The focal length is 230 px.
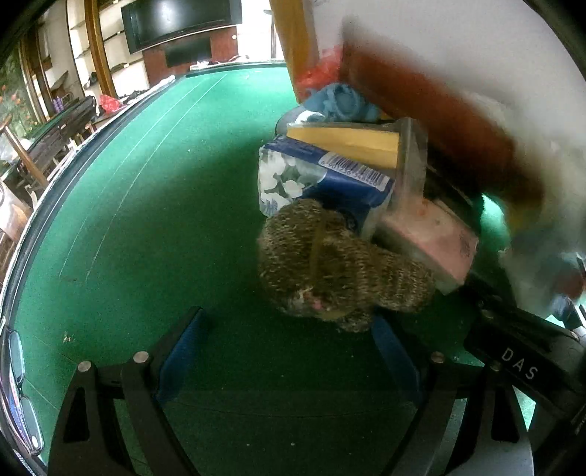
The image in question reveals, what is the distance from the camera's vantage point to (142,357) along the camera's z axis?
2.30 inches

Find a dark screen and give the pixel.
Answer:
[181, 16]

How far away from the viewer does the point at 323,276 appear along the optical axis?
7.6 centimetres

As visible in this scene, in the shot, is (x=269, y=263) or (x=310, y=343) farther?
(x=310, y=343)

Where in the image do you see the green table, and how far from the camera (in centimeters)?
(144, 218), 15.1 centimeters

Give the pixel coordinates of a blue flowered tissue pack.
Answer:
(322,182)

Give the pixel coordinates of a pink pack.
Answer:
(433,238)

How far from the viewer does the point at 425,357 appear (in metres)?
0.064

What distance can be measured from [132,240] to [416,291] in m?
0.178

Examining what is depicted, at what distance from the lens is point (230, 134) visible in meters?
0.222

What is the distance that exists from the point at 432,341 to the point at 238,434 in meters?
0.112

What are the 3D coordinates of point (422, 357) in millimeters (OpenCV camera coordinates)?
(47, 42, 64)

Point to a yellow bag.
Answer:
[296,41]

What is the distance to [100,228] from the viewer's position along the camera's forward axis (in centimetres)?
14.5

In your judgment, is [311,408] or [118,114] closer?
[311,408]

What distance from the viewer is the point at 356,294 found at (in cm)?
7.6

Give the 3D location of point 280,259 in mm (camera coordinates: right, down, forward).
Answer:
(-4, 8, 79)

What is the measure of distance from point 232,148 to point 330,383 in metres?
0.208

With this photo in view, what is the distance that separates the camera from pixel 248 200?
0.532 feet

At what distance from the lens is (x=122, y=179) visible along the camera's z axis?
18.2 centimetres

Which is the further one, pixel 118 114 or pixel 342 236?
pixel 118 114

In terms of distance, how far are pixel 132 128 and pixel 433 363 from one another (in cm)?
41.5

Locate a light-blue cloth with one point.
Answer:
[340, 101]
